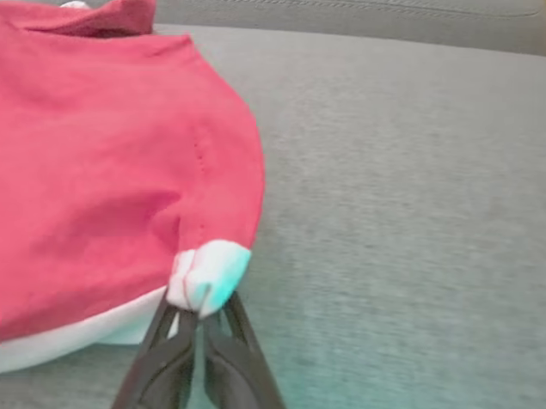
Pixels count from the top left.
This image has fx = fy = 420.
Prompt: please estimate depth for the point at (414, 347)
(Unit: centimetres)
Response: Roughly 12.4 cm.

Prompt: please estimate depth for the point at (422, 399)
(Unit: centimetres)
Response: It's 11.3 cm away.

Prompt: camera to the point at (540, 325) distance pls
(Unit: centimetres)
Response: Close to 13.7 cm.

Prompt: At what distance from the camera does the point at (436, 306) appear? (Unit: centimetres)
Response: About 13.5 cm from the camera.

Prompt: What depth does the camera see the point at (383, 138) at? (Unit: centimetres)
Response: It's about 19.3 cm away.

